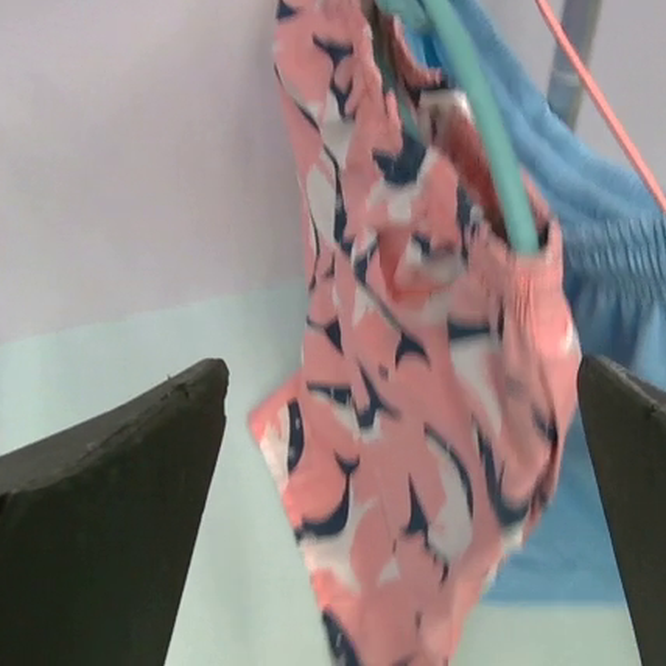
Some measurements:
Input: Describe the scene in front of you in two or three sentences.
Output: A pink garment with a navy and white pattern hangs from a teal hanger between my dark gripper fingers. Behind it on the right is a light blue garment with a gathered waistband, along with a thin coral-coloured bar. The background is a plain, pale surface.
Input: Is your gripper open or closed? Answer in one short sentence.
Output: Your question is about my gripper, and it is open.
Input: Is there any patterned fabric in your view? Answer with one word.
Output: Yes
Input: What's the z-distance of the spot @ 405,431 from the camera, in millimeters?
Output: 450
